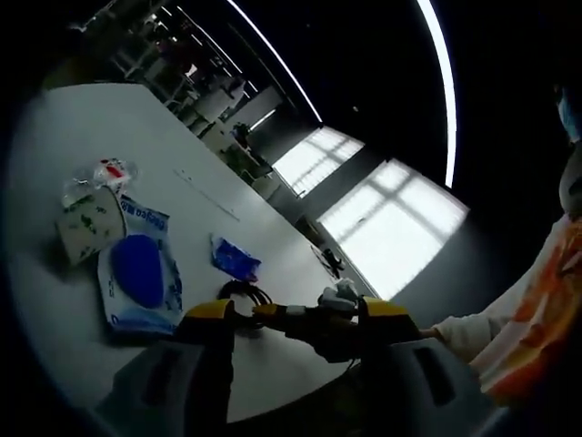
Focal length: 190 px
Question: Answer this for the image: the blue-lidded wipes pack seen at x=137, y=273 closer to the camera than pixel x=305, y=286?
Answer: Yes.

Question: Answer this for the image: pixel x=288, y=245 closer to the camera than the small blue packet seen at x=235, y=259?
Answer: No.

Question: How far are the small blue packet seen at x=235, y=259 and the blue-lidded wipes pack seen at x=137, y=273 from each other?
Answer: 25.4cm.

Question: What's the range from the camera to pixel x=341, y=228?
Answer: 298.3cm.

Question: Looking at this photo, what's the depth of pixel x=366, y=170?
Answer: 326.4cm.

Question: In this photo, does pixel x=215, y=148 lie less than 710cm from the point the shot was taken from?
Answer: Yes.

